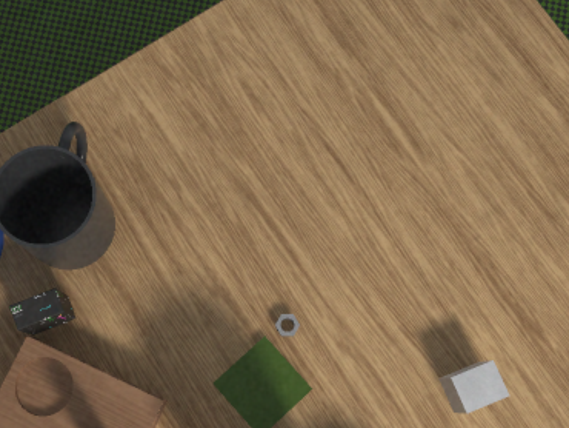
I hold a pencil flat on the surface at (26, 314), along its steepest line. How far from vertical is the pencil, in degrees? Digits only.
89
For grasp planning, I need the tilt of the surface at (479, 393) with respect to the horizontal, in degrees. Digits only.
0
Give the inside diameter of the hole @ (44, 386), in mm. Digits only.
49
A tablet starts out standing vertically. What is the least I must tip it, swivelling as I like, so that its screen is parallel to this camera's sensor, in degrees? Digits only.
76
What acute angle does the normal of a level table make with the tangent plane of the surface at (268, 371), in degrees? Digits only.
90
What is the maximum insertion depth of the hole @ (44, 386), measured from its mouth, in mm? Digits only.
7
